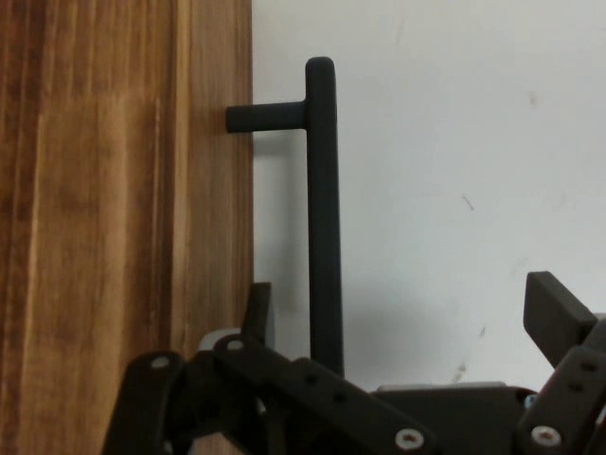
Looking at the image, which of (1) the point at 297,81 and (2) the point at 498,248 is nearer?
(2) the point at 498,248

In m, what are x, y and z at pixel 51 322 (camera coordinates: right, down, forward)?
(-0.091, 0.035, 0.208)

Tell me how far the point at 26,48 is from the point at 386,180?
0.20 m

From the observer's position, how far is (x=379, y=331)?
320 mm

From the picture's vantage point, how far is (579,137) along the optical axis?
320 millimetres

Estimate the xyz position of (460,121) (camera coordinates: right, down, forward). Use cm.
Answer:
(9.1, -6.1, 33.4)

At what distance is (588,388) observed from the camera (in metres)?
0.10

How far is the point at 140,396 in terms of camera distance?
0.11m

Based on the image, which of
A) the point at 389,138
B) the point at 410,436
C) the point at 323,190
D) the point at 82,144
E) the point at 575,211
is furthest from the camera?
the point at 389,138

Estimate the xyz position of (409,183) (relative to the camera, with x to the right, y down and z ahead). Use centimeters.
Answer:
(6.1, -2.5, 33.3)

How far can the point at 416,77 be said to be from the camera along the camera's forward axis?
1.127 ft

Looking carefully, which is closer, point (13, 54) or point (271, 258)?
point (13, 54)

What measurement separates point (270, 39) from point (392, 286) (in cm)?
17.3

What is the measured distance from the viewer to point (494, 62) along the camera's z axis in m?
0.34

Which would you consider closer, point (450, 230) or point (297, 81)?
point (450, 230)

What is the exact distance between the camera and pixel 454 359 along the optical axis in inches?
12.24

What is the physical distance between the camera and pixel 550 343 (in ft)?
0.54

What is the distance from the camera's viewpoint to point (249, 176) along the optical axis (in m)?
0.34

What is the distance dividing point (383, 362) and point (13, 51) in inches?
9.18

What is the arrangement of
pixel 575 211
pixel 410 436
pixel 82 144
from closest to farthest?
pixel 410 436, pixel 82 144, pixel 575 211

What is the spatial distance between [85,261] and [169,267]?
0.03 metres

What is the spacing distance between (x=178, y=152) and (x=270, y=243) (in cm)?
12.3
